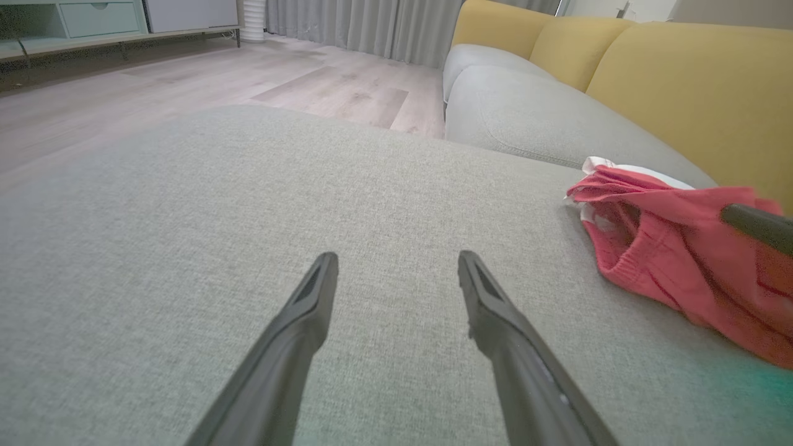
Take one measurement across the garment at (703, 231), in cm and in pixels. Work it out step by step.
Physical size ≈ 7.9 cm
Endpoints: (667, 305), (726, 187)
Size in pixels = √((726 − 667)² + (305 − 187)²) = 132 px
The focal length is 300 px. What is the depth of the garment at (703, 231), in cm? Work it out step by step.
Distance = focal length × physical size / size in pixels = 300 × 7.9 / 132 = 18.0 cm
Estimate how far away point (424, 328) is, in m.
0.164
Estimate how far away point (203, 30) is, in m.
1.982
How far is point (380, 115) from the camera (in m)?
1.639
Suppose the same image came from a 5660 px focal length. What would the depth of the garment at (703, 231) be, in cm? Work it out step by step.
Distance = focal length × physical size / size in pixels = 5660 × 7.9 / 132 = 338.7 cm
